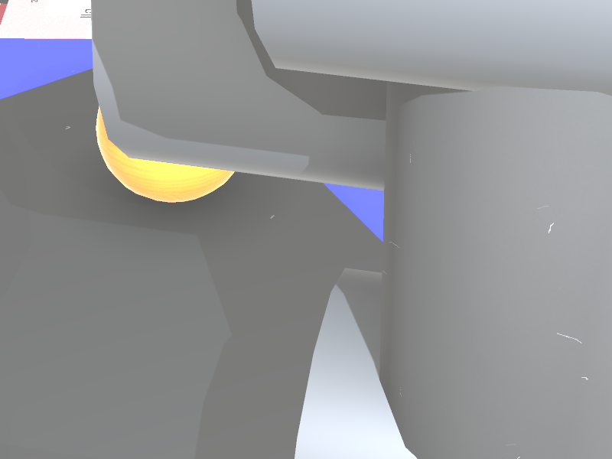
The surface at [365, 315] sits 0.40 meters from the camera.
From the camera's viewpoint, the closer of the surface at [199, 183] and the surface at [254, 79] is the surface at [254, 79].
From the lens, the surface at [87, 76] is about 0.85 meters away.
Between the surface at [372, 180] and the surface at [600, 391], the one that lies farther from the camera is the surface at [372, 180].
